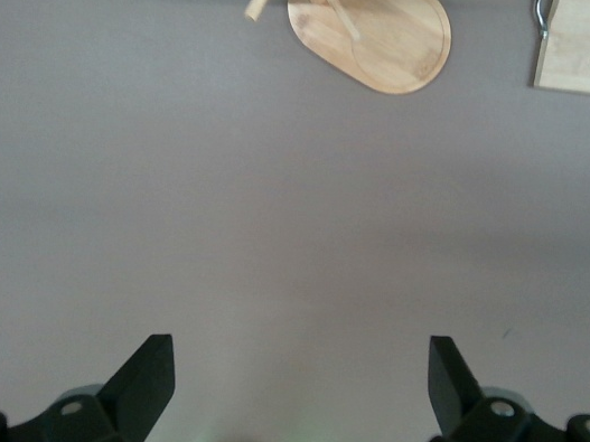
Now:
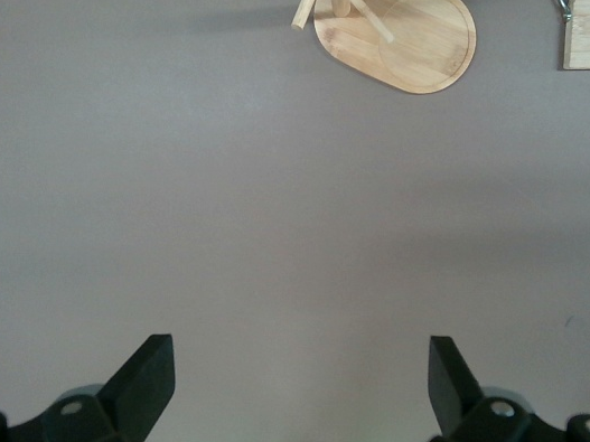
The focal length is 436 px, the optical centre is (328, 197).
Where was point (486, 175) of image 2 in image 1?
[444, 183]
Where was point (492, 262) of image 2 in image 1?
[439, 269]
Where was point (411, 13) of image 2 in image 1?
[388, 10]
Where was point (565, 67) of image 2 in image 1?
[536, 85]
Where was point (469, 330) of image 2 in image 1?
[410, 332]
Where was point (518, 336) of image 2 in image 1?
[457, 342]
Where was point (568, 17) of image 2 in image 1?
[544, 34]
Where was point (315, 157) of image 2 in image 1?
[275, 145]
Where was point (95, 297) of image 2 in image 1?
[36, 261]
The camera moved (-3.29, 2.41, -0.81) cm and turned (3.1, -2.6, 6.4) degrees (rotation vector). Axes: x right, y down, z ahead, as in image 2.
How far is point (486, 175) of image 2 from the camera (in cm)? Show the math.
Same point in image 1: (444, 183)
Lens distortion: small
With the camera's turn undone = (444, 183) rotated by (-3.1, 2.6, -6.4) degrees = (464, 192)
Parallax in x = 464 - 486 = -22 px
Pixels from centre = 464 - 328 = 136 px
Depth = (focal length · move right - pixels from centre · move ahead) / parallax = (436 · (-3.29) - 136 · (-0.81)) / (-22) = (-1434.44 - (-110.16)) / (-22) = -1324.28 / (-22) = 60.2 cm
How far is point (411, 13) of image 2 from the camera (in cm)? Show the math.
Same point in image 1: (388, 10)
Lens distortion: small
With the camera's turn undone = (388, 10) rotated by (-3.1, 2.6, -6.4) degrees = (387, 30)
Parallax in x = 387 - 411 = -24 px
Pixels from centre = 387 - 328 = 59 px
Depth = (focal length · move right - pixels from centre · move ahead) / parallax = (436 · (-3.29) - 59 · (-0.81)) / (-24) = (-1434.44 - (-47.79)) / (-24) = -1386.65 / (-24) = 57.8 cm
